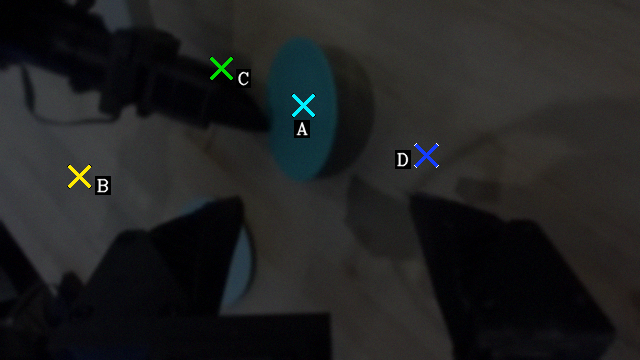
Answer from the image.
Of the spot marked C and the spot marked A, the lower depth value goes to the spot marked A.
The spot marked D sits 11.0 inches from the camera.
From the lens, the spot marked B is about 20.1 inches away.
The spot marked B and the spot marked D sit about 18.9 inches from each other.
